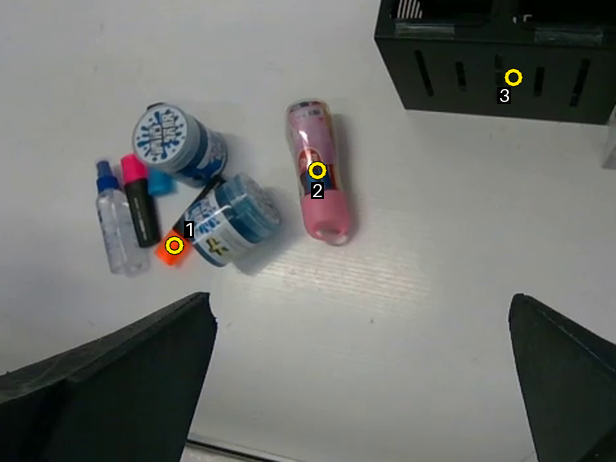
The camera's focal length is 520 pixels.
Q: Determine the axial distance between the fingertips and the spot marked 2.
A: ~27.8 cm
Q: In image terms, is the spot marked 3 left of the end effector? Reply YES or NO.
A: NO
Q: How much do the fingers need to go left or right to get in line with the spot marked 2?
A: left: 5.4 cm
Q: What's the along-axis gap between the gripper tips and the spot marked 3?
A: ~28.2 cm
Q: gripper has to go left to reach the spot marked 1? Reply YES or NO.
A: YES
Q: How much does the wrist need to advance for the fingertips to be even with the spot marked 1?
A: ~25.3 cm
